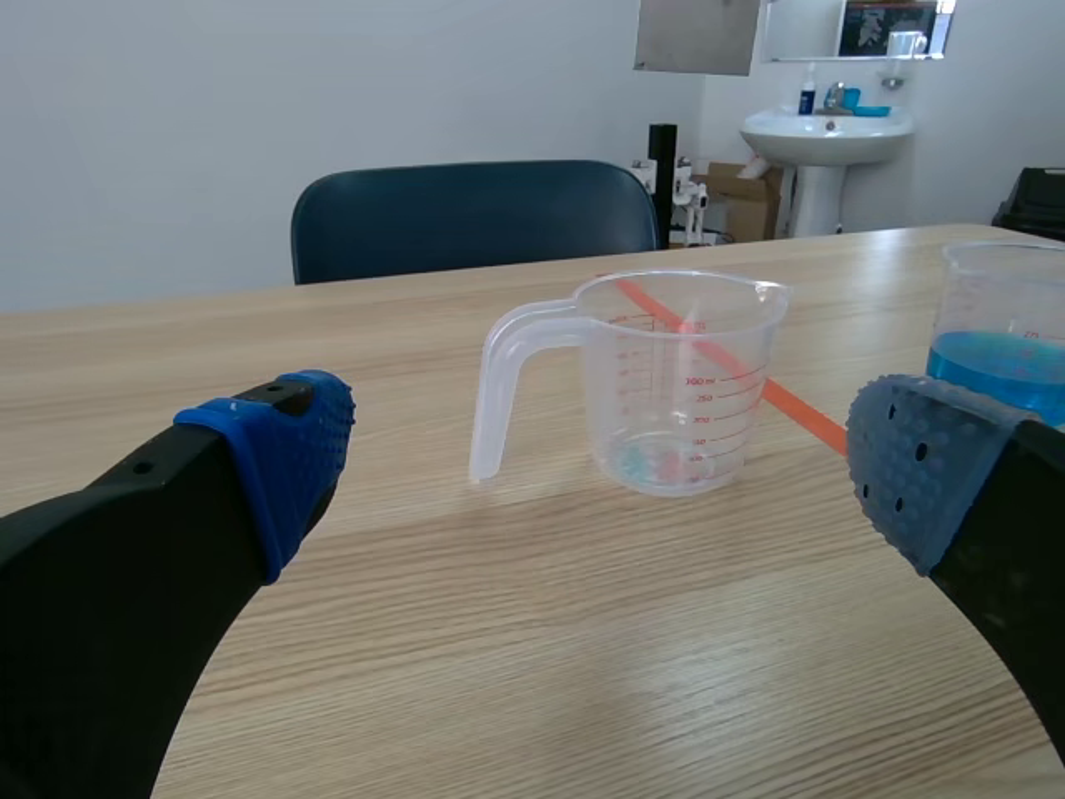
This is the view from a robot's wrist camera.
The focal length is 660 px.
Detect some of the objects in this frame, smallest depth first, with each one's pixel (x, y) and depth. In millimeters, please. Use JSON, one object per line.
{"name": "clear plastic measuring cup", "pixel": [676, 363], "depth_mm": 257}
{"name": "clear plastic measuring cup", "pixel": [1000, 322], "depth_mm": 330}
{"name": "dark blue chair", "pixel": [386, 222], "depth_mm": 754}
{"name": "white pedestal sink", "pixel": [821, 148], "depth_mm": 2271}
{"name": "dark blue bottle", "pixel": [807, 94], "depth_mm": 2325}
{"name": "metal faucet", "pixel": [834, 99], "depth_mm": 2328}
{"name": "cardboard box", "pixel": [752, 205], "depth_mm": 2447}

